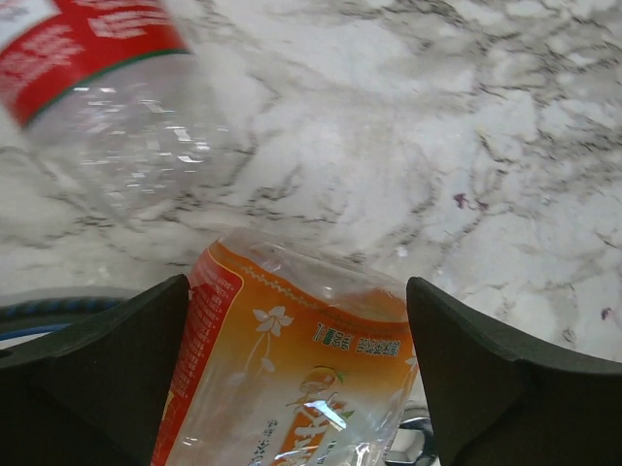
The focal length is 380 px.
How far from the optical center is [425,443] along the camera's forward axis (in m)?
0.24

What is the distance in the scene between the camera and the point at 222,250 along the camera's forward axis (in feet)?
0.46

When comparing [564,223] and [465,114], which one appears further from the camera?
[564,223]

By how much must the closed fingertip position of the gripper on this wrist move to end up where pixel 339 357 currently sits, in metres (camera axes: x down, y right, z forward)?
(0.025, 0.016, -0.011)

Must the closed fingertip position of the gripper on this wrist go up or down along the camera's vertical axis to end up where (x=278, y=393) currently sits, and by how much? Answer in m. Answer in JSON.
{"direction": "down", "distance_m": 0.036}

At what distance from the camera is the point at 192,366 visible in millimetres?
127

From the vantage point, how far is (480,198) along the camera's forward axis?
224 mm

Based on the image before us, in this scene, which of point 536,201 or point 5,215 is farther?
point 536,201

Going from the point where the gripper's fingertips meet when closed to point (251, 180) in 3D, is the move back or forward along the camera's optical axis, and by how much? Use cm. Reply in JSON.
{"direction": "forward", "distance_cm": 3.9}

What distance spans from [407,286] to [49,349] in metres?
0.11

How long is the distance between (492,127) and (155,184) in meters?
0.18

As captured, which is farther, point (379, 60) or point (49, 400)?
point (379, 60)

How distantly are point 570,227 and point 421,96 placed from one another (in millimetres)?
137

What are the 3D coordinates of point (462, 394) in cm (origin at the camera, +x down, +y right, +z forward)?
(3.8, 3.6, 9.2)

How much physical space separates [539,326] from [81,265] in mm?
278

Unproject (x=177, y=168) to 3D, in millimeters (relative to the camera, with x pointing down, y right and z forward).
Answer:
(-33, -64, 179)

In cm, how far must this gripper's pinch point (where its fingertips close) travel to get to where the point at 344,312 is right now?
2.3

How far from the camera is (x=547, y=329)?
25.8cm

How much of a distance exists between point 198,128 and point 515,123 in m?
0.18

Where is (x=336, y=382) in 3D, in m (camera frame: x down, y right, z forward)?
(0.054, 0.008, 0.141)

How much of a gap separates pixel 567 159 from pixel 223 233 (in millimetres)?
212

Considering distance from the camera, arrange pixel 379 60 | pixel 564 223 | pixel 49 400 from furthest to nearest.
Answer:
pixel 564 223, pixel 379 60, pixel 49 400

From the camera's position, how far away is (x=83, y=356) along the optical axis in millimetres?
79

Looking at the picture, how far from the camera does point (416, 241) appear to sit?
219 mm

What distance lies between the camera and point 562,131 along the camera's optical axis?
0.23 metres

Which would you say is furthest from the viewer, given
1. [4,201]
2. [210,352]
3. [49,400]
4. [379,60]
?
[379,60]

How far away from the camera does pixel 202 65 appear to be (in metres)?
0.17
